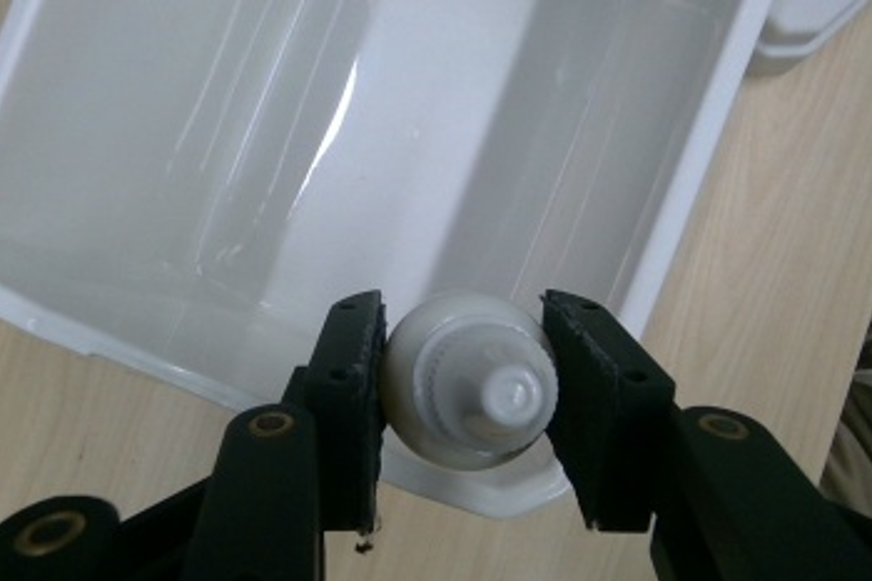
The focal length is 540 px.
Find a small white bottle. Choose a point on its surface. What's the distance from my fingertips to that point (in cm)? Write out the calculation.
Where the fingertips would meet: at (462, 335), depth ≈ 11.4 cm
Small white bottle: at (469, 387), depth ≈ 8.1 cm
Forward = object depth - fingertip depth = 8.1 - 11.4 = -3.3 cm
Right of the fingertips ≈ -0.2 cm
Down from the fingertips ≈ 0.6 cm
Straight-line distance = sqrt(forward^2 + right^2 + down^2) = sqrt((-3.3)^2 + (-0.2)^2 + 0.6^2) = 3.4 cm
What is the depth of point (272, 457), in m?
0.06
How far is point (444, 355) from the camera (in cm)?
8.5
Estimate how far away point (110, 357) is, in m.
0.14
